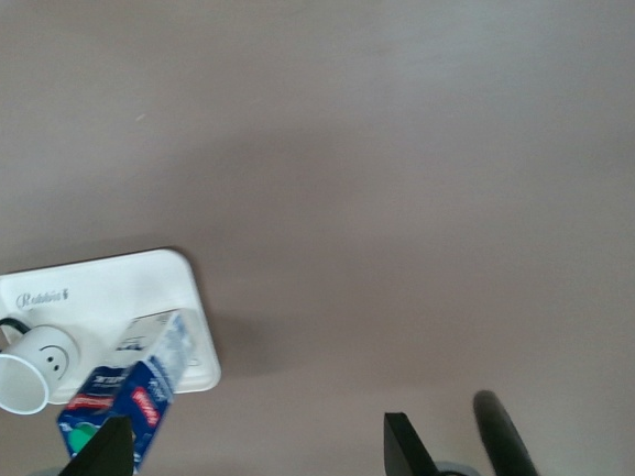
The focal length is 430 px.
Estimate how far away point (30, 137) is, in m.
0.52
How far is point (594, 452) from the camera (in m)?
0.59
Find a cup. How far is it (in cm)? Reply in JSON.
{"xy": [21, 374], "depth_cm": 59.2}
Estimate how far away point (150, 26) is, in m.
0.46
